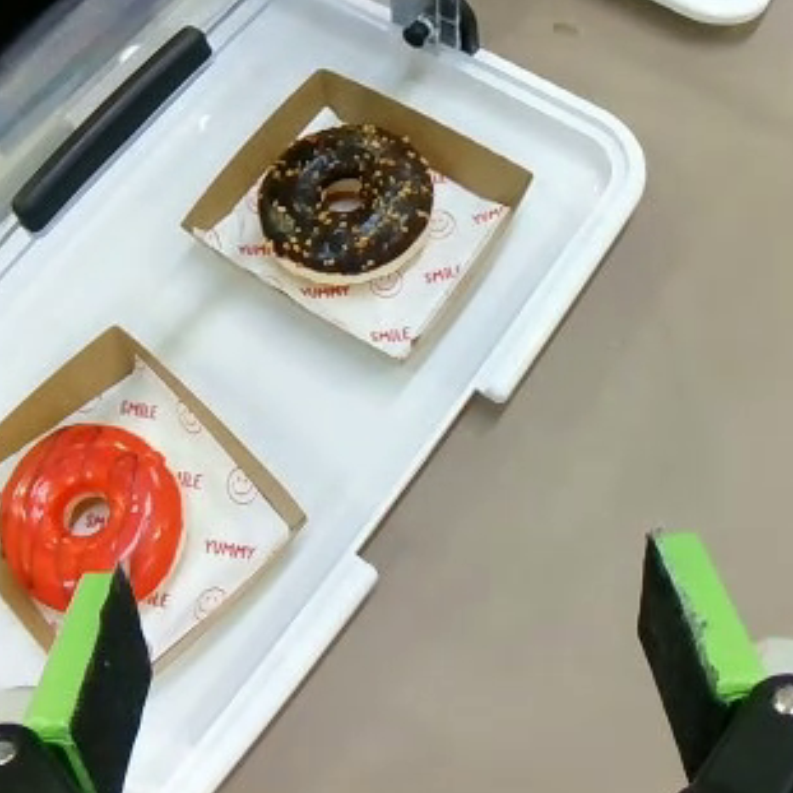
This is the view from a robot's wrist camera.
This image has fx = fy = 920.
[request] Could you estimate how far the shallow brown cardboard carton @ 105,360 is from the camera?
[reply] Around 45.5 cm.
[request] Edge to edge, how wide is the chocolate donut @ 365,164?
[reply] Around 9.1 cm.
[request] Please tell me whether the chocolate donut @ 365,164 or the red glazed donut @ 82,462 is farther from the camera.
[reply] The chocolate donut.
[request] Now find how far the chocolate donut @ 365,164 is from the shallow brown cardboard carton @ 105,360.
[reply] Around 17.1 cm.
